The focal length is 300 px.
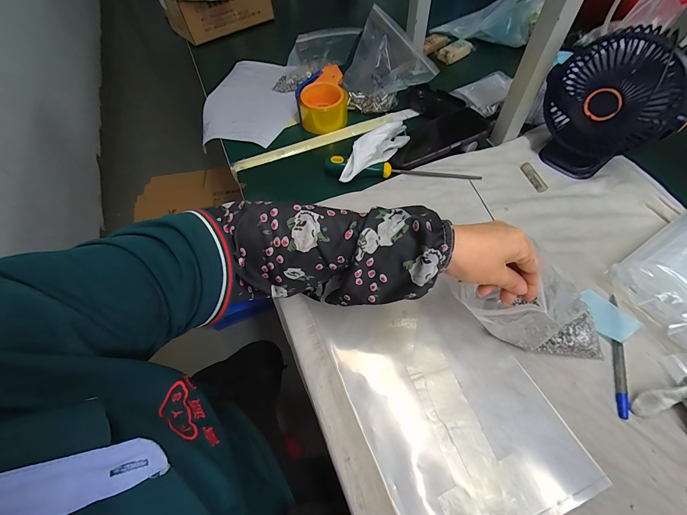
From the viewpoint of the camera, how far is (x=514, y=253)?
0.258 m

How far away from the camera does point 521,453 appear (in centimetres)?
28.8

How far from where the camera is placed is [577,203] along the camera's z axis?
17.74 inches

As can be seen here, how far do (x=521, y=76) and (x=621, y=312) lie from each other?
339 millimetres

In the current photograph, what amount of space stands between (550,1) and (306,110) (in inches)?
14.80

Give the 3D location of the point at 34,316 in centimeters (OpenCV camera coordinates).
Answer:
(-16.3, 3.1, 15.9)

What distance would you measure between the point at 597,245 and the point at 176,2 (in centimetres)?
104.1

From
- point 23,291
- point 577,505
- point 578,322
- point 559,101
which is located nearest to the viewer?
point 23,291

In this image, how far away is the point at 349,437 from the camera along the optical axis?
0.301 metres

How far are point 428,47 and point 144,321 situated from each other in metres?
0.822

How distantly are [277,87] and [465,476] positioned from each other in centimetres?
75.0

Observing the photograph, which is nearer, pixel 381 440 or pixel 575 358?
pixel 381 440

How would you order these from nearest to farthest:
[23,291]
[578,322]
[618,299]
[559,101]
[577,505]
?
[23,291]
[577,505]
[578,322]
[618,299]
[559,101]

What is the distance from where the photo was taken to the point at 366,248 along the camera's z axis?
0.253m

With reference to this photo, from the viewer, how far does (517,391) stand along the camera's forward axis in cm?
31.9

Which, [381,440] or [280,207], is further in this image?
[381,440]

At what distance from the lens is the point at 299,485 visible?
0.523 metres

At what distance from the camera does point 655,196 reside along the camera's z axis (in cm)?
43.2

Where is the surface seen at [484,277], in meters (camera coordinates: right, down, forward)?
(0.124, 0.018, 0.265)

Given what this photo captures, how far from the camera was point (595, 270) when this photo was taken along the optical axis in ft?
1.280

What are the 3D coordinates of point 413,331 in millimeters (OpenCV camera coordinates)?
(82, 88, 357)

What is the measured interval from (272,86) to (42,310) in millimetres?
662
